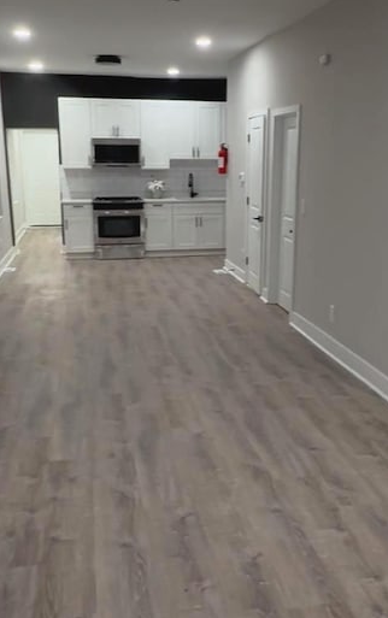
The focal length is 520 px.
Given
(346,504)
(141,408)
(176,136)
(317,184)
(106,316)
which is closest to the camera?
(346,504)

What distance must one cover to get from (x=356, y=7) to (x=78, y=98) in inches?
202

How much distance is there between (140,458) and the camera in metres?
2.92

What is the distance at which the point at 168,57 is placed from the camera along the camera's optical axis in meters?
6.36

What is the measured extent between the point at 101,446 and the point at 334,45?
10.9 feet

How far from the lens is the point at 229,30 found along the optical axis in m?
4.86

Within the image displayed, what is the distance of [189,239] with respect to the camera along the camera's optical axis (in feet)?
26.5

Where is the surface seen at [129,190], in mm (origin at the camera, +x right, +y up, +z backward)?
(-1014, 1922, -8218)

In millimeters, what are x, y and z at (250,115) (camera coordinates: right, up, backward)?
(663, 2303, -5856)

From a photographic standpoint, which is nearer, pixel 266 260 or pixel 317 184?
pixel 317 184

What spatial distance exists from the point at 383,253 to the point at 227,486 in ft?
5.86

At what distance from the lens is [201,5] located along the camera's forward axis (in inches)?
158

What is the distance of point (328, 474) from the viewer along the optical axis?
2751 millimetres

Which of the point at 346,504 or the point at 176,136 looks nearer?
the point at 346,504

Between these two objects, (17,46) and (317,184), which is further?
(17,46)

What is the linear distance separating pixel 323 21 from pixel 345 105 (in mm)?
853

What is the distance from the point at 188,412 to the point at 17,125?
6.29m

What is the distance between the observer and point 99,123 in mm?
7530

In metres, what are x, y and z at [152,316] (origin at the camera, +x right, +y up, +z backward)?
(-0.40, -0.03, -5.31)

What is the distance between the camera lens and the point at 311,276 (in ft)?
15.0

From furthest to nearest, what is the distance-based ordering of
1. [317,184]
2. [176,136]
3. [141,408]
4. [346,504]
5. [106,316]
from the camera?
[176,136] > [106,316] > [317,184] > [141,408] > [346,504]

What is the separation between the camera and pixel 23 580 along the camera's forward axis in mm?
2166

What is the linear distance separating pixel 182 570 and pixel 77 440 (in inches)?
44.7
